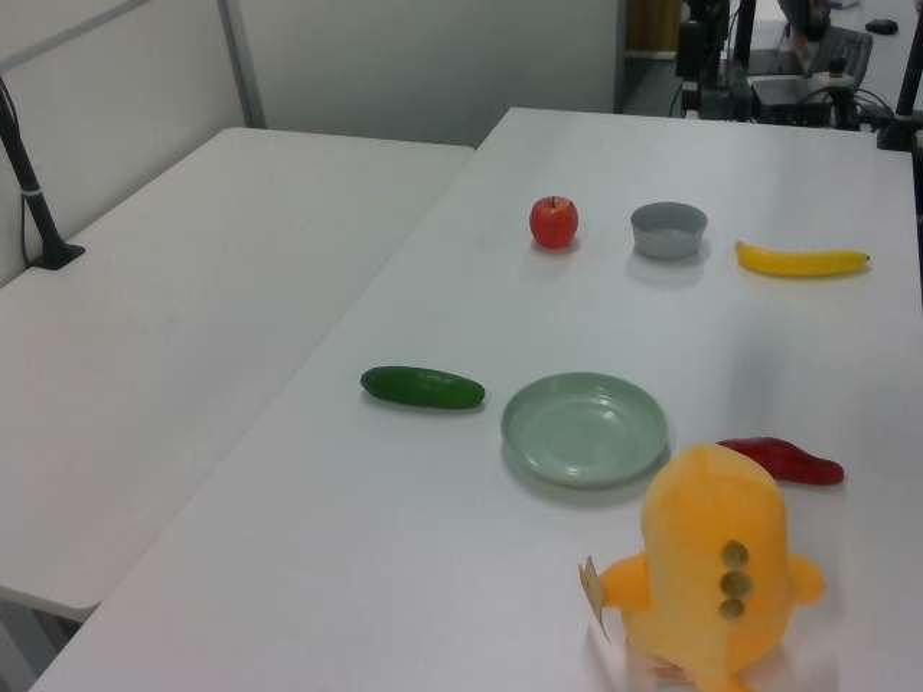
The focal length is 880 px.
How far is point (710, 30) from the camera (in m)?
0.990
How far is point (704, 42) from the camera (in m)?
0.993
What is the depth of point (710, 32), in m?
0.988
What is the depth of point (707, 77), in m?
1.085
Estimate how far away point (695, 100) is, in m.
1.012
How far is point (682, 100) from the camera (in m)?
1.020
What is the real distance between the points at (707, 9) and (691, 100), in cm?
9.8
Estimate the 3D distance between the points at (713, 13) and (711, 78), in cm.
10.7
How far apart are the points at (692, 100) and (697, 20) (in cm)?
8.5
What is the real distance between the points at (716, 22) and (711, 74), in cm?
10.1
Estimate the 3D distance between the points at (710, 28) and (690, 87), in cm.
6.6
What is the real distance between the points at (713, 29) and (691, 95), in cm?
7.4
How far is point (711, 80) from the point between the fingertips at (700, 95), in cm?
4.3
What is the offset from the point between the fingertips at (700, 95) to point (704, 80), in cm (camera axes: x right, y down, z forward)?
1.4, -2.8, 3.0
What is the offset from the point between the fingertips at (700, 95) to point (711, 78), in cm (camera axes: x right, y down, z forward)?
2.1, -2.9, 2.5
